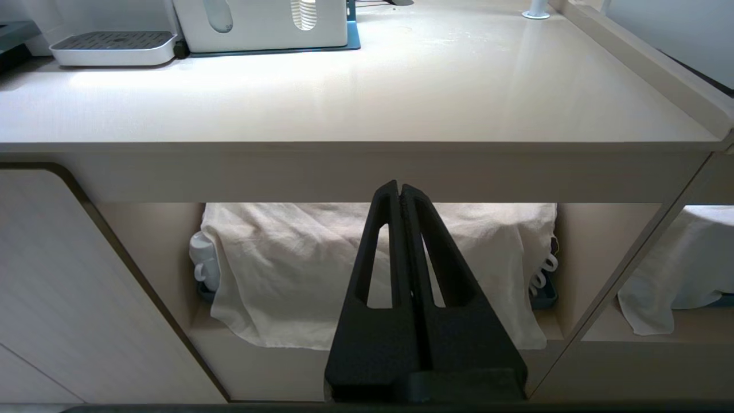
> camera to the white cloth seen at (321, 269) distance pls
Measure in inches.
30.7 inches
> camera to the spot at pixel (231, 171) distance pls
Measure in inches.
18.6 inches
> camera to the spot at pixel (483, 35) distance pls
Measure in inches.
27.7 inches
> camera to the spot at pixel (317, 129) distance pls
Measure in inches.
18.0 inches
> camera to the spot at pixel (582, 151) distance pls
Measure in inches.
17.4 inches
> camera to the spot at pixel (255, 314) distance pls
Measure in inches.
31.7 inches
